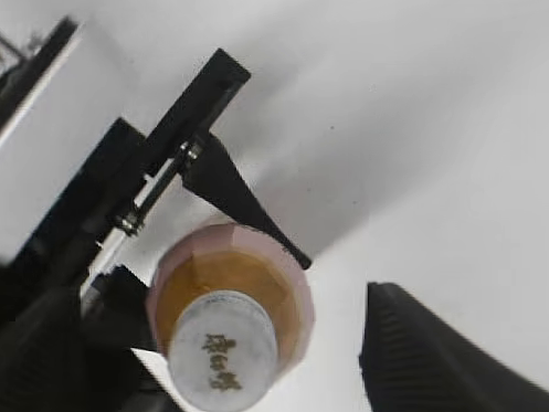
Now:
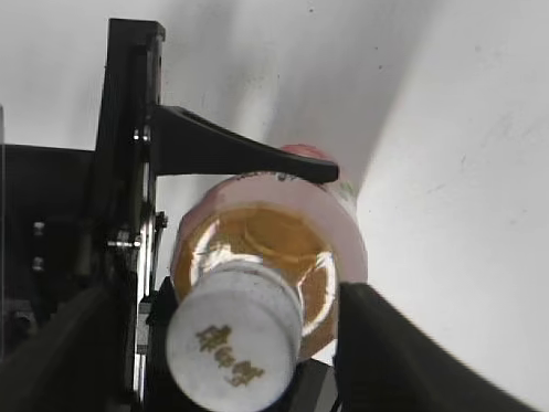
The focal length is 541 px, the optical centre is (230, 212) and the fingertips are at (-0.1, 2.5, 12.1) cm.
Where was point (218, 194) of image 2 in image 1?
[233, 235]
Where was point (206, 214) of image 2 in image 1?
[220, 245]
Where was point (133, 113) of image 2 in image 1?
[189, 127]
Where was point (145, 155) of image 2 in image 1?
[180, 165]
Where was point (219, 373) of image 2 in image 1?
[207, 372]
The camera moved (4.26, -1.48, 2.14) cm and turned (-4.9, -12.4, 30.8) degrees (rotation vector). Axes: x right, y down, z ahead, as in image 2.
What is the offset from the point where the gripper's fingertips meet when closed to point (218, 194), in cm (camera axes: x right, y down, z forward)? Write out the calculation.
Same point in image 1: (233, 235)
Lens distortion: small
Without the rotation = (233, 235) rotated by (4.9, 12.4, -30.8) degrees = (346, 154)
Disparity in x = 346 - 218 = 128 px
Pixels from centre = 346 - 230 = 116 px
Depth = (focal length * move right - pixels from centre * move ahead) / disparity = (541 * 4.26 - 116 * 2.14) / 128 = (2304.66 - 248.24) / 128 = 2056.42 / 128 = 16.1 cm
Right of the camera = (x - centre x) * depth / focal length = (218 - 230) * 16.1 / 541 = -0.4 cm
Down from the camera = (y - centre y) * depth / focal length = (194 - 212) * 16.1 / 541 = -0.5 cm
Offset = (right, down, depth) - fingertips = (-0.4, -0.5, 16.1) - (-0.1, 2.5, 12.1) = (-0.3, -3.0, 4.0) cm
Would the fingertips close on that exact spot? no
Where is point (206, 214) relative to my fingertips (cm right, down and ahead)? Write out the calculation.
Same point in image 1: (220, 245)
Lens distortion: small
Without the rotation = (220, 245) rotated by (4.9, 12.4, -30.8) degrees = (339, 170)
Disparity in x = 339 - 206 = 133 px
Pixels from centre = 339 - 230 = 109 px
Depth = (focal length * move right - pixels from centre * move ahead) / disparity = (541 * 4.26 - 109 * 2.14) / 133 = (2304.66 - 233.26) / 133 = 2071.4 / 133 = 15.6 cm
Right of the camera = (x - centre x) * depth / focal length = (206 - 230) * 15.6 / 541 = -0.7 cm
Down from the camera = (y - centre y) * depth / focal length = (214 - 212) * 15.6 / 541 = 0.1 cm
Offset = (right, down, depth) - fingertips = (-0.7, 0.1, 15.6) - (-0.1, 2.5, 12.1) = (-0.6, -2.4, 3.5) cm
Would the fingertips close on that exact spot? no
